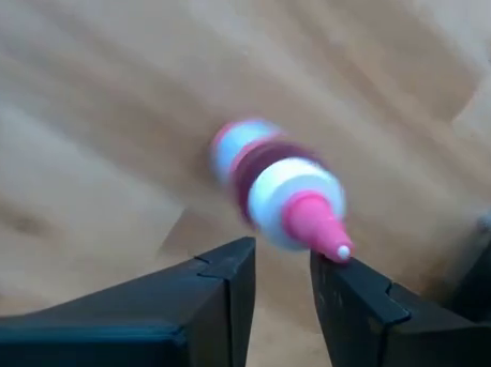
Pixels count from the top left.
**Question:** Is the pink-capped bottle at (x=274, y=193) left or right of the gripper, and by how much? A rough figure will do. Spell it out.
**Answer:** Left: four millimetres.

